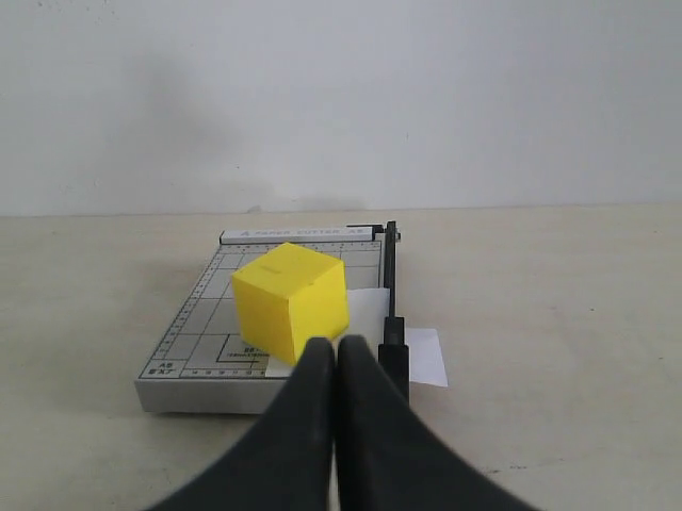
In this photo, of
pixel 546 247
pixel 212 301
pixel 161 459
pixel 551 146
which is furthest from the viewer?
pixel 551 146

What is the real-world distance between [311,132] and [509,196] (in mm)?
263

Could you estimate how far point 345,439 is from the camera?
0.297 feet

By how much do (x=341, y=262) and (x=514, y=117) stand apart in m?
0.344

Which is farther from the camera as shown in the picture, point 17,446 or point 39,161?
point 39,161

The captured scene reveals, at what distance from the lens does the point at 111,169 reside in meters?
0.725

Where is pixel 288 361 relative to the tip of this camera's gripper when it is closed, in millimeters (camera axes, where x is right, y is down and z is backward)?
(-34, 64, -261)

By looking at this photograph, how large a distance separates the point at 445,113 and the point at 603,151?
0.190 metres

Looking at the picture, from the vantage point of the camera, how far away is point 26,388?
442 mm

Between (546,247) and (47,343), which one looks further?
(546,247)

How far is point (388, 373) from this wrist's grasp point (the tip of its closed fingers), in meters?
0.226

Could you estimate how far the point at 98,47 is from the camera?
0.647 meters

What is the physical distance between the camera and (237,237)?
558 mm

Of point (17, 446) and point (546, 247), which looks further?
point (546, 247)

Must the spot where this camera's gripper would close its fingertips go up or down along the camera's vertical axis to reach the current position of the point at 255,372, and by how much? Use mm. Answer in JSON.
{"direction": "down", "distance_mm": 71}

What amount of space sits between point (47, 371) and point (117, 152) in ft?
1.115

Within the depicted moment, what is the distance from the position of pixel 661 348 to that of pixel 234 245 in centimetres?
39.6

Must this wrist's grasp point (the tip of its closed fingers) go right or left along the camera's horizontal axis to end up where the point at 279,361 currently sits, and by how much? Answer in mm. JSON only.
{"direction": "left", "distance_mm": 41}

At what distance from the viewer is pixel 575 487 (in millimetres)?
322

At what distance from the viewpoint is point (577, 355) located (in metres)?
0.422

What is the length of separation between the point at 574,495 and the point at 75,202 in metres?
0.705

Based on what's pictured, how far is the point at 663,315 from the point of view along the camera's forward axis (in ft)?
1.497

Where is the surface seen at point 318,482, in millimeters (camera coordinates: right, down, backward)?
(-2, 32, -66)

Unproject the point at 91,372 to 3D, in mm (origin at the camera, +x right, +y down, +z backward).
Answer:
(-209, 125, -454)

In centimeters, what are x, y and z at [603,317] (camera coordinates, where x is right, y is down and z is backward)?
(23.2, 7.9, -46.0)

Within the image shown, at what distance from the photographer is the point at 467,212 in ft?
2.191

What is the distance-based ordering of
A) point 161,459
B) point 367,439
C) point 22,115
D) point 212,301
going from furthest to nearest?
point 22,115, point 212,301, point 161,459, point 367,439
